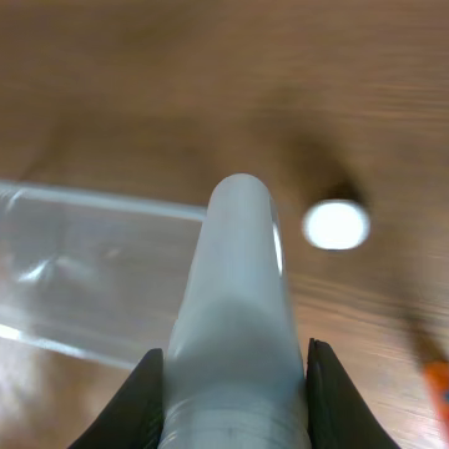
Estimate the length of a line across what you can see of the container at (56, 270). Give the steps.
Real span ≈ 19.1 cm
Edges: (35, 346), (58, 188)
Span in the image = √((58 − 35)² + (346 − 188)²) = 160 px
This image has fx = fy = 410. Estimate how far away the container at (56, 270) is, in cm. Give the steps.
Distance = focal length × real span ÷ span in the image = 410 × 19.1 ÷ 160 = 48.9 cm
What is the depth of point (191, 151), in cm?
38.8
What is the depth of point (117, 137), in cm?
41.2
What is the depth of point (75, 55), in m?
0.417
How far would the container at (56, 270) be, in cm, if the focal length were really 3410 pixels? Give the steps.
Distance = focal length × real span ÷ span in the image = 3410 × 19.1 ÷ 160 = 407.1 cm
